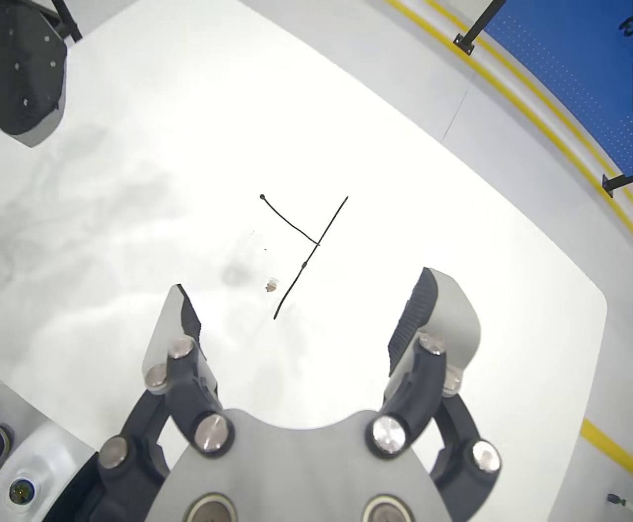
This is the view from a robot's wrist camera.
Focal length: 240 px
Query: What distance separates the spot at 409,87 from the camera?
(A) 225.9 cm
(B) 119.5 cm
Result: (B) 119.5 cm
Query: What's the distance to the small brownish fleck near 270,285 from the camera position?
(A) 40.8 cm
(B) 81.1 cm
(C) 29.0 cm
(D) 57.6 cm
Result: (C) 29.0 cm
Query: Give me the range from the camera to the spot at 177,250.
(A) 43.0 cm
(B) 27.6 cm
(C) 17.7 cm
Result: (B) 27.6 cm
Query: In this picture, how far from the camera is the spot at 399,105?
(A) 115.2 cm
(B) 60.1 cm
Result: (A) 115.2 cm
Query: What's the camera depth reading for the spot at 300,93?
(A) 35.0 cm
(B) 56.2 cm
Result: (A) 35.0 cm
Query: Distance of the small brownish fleck near 270,285 relative to the spot at 300,93?
(A) 29.5 cm
(B) 79.2 cm
(C) 48.3 cm
(D) 18.0 cm
Result: (A) 29.5 cm
Query: Kindly provide the distance between the spot at 456,30 and the spot at 294,319.
(A) 213.7 cm
(B) 39.5 cm
(C) 121.8 cm
(D) 69.4 cm
Result: (A) 213.7 cm
